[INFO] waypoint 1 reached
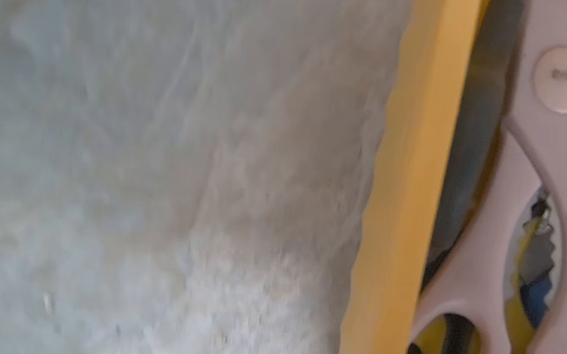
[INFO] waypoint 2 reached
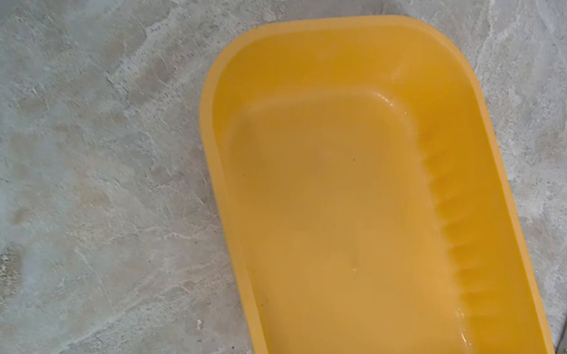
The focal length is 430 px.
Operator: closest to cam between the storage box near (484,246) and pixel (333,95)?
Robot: storage box near (484,246)
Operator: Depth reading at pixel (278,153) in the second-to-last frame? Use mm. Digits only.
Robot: 143
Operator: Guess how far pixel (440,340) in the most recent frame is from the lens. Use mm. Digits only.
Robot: 266
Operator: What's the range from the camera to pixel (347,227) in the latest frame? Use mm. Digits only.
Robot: 272
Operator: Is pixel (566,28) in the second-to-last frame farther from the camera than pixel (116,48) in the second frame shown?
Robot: no
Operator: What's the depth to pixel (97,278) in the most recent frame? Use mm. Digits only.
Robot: 237
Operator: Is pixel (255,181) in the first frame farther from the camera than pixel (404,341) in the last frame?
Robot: no
